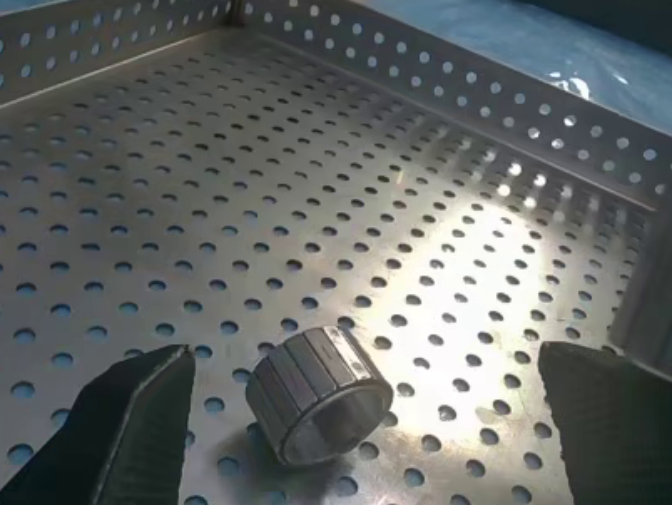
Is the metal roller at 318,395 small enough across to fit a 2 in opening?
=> yes
